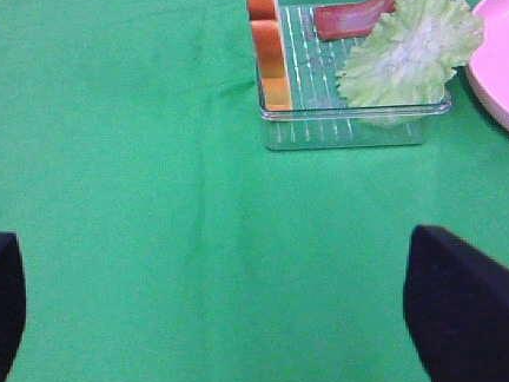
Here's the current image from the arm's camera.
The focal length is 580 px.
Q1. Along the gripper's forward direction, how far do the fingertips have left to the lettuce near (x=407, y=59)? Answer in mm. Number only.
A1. 330

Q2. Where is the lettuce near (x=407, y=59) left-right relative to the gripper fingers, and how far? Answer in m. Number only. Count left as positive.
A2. -0.154

